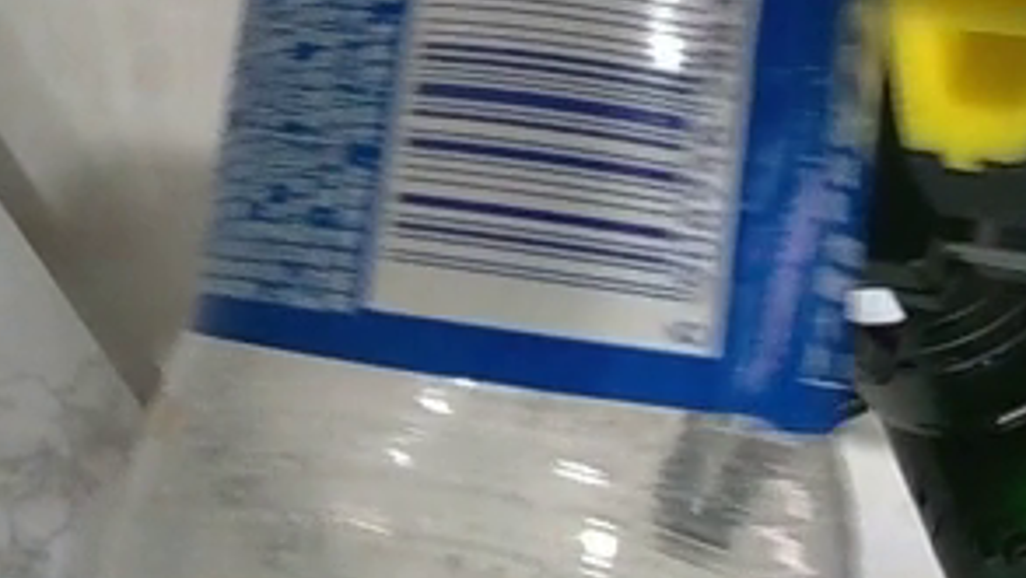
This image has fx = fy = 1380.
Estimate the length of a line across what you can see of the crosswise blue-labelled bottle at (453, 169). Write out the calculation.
Real size: about 5.3 cm
Edge pixels: (223, 162), (860, 183)
Apparent size = sqrt((860 - 223)^2 + (183 - 162)^2) = 637 px
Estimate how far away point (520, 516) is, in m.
0.10
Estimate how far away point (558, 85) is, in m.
0.10
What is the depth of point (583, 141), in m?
0.10
